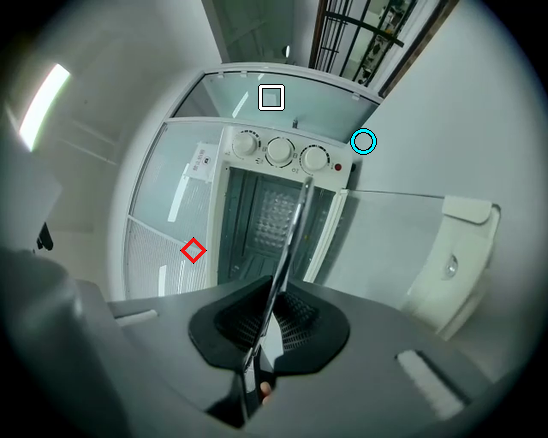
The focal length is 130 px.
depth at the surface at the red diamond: 34 in.
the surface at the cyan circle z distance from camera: 8 in.
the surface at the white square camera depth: 42 in.
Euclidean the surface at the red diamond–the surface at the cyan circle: 43 in.
